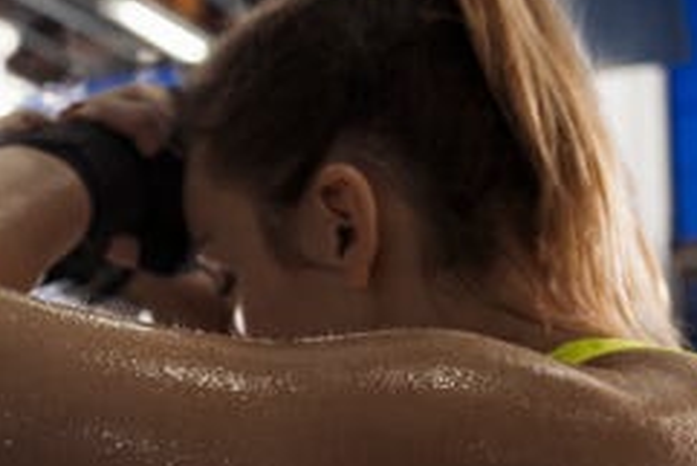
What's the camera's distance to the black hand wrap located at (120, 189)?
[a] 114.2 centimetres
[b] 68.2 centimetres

[b]

